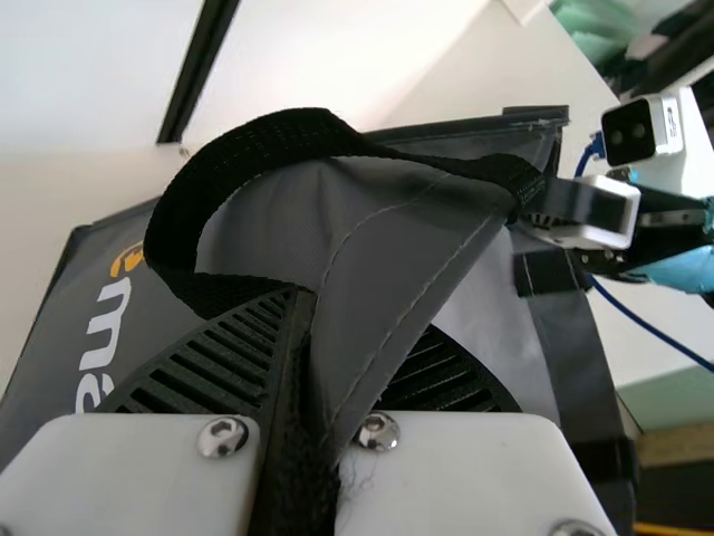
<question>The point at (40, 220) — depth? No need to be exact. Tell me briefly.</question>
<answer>Roughly 507 mm from the viewpoint.</answer>
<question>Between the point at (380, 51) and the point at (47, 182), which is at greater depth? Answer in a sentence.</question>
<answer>The more distant is the point at (380, 51).</answer>
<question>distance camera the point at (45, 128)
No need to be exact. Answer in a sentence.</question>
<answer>That's 504 mm.</answer>
